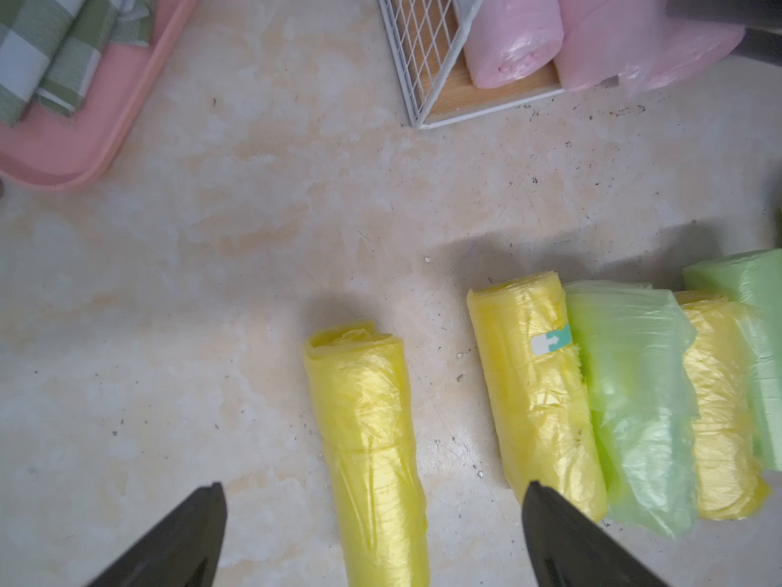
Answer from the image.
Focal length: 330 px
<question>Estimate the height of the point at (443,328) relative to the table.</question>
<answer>around 0.000 metres</answer>
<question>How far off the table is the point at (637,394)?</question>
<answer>around 0.063 metres</answer>
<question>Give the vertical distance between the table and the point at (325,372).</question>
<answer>around 0.044 metres</answer>
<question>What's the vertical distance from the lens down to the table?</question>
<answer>around 0.210 metres</answer>
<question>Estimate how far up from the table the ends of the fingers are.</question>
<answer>around 0.118 metres</answer>
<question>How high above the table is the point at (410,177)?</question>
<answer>around 0.000 metres</answer>
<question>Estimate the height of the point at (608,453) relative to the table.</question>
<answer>around 0.048 metres</answer>
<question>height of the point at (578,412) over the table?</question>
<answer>around 0.048 metres</answer>
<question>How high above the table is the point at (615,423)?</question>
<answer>around 0.053 metres</answer>
